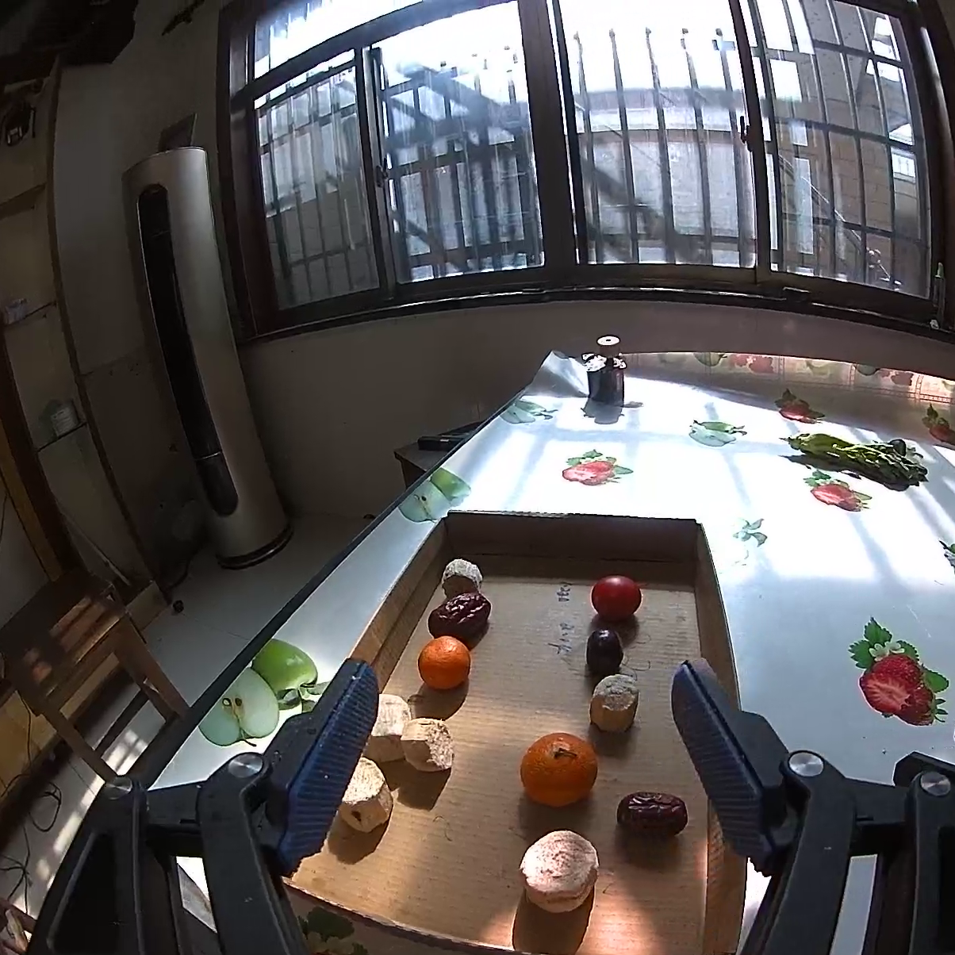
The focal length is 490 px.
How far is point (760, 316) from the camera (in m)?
1.12
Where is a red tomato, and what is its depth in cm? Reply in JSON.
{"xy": [614, 596], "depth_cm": 30.1}
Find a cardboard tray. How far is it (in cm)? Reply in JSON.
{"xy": [438, 872], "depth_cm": 18.0}
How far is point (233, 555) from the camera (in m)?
1.74
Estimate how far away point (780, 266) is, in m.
1.12
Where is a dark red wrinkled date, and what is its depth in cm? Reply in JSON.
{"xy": [653, 814], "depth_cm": 18.1}
